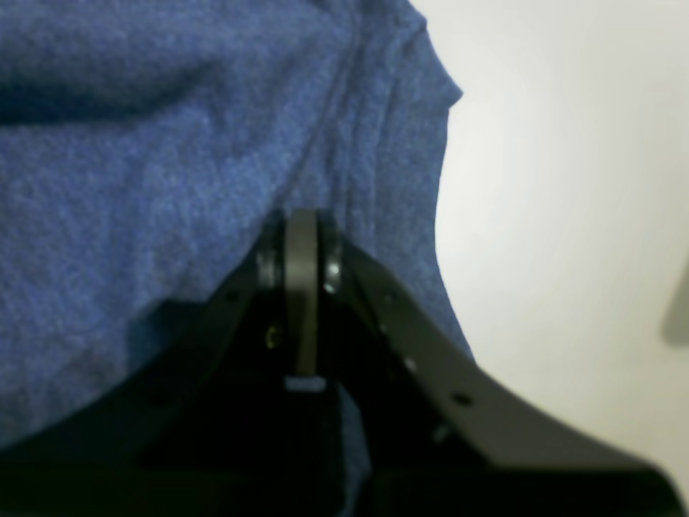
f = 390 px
the bare table at (591, 216) camera depth (centimetres): 15.3
the t-shirt at (53, 216) camera depth (centimetres): 9.7
the spot at pixel (78, 156) camera depth (centimetres): 10.0
